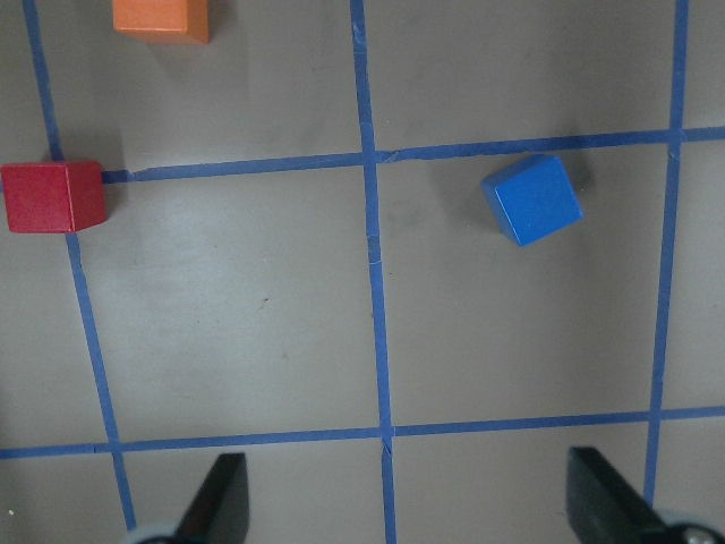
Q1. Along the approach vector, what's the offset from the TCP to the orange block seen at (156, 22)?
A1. 207 millimeters.

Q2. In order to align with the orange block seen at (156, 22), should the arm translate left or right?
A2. Left.

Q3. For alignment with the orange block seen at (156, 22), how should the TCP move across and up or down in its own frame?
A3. Left by 149 millimeters and up by 200 millimeters.

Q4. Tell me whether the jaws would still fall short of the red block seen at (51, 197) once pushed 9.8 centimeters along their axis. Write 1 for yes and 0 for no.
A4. 1

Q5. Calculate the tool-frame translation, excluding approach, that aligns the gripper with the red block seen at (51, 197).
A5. Left by 235 millimeters and up by 86 millimeters.

